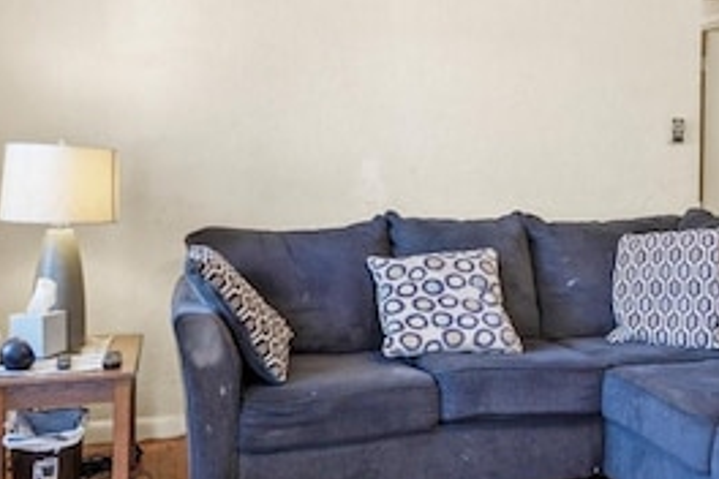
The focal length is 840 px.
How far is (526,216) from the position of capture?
3572 mm

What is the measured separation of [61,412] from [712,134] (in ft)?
12.7

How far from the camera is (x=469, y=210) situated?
12.9 ft

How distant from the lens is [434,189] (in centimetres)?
390

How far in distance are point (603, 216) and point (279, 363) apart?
2.03 metres

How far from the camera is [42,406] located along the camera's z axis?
270 cm

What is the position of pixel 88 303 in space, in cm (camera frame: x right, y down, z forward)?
(-106, 24, 365)

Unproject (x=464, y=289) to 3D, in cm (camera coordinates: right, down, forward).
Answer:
(40, 18, 312)

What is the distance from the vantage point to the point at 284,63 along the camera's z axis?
3690 millimetres

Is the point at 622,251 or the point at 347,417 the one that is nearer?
the point at 347,417

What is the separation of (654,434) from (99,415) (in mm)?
2263

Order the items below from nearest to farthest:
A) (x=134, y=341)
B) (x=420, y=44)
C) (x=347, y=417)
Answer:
(x=347, y=417), (x=134, y=341), (x=420, y=44)

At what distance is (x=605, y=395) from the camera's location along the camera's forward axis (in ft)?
9.22

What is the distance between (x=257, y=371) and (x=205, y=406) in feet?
0.68

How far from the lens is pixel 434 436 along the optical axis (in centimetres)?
280

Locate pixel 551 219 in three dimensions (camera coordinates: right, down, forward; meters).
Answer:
(0.95, -0.10, 4.03)

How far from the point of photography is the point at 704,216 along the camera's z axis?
3.45 m

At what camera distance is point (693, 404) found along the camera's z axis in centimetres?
233

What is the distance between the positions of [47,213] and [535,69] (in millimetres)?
2227

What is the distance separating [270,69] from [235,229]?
0.74 metres

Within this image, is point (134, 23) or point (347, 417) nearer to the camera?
point (347, 417)

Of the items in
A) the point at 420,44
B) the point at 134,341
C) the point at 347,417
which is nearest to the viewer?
the point at 347,417
